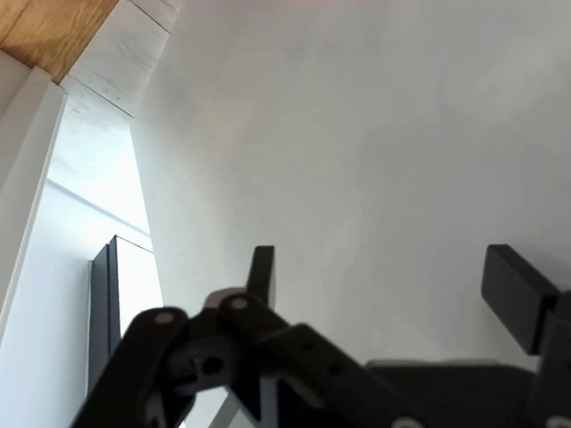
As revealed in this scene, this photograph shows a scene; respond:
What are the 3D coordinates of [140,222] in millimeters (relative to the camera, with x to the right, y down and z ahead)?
(-362, 20, 1101)

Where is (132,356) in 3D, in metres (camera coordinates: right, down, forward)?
(-0.033, 0.031, 0.097)

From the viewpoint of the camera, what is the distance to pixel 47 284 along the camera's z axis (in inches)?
27.67

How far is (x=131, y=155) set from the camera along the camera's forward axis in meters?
1.092

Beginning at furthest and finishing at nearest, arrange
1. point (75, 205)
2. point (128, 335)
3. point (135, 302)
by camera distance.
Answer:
point (75, 205), point (135, 302), point (128, 335)

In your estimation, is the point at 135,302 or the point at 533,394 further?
the point at 135,302

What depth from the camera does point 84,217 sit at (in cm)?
95.6

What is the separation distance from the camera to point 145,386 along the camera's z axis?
88mm

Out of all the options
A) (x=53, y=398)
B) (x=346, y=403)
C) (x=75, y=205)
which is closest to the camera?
(x=346, y=403)

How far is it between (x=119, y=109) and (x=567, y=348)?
1081 millimetres

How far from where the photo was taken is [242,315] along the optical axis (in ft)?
0.369

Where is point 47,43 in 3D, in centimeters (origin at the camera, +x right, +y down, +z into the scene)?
(-49.3, -35.5, 92.7)

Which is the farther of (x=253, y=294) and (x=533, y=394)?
(x=253, y=294)

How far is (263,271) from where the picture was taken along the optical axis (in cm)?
13.8

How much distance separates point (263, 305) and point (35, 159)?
58.0cm

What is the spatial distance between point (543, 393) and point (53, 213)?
3.152ft

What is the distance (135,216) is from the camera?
3.595 ft

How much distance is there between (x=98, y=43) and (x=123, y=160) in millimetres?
267

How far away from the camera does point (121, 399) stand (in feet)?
0.279

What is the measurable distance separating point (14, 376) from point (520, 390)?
0.602m

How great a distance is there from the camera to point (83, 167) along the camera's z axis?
1040 mm

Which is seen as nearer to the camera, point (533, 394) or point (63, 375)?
point (533, 394)

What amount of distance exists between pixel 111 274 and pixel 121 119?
0.462 meters
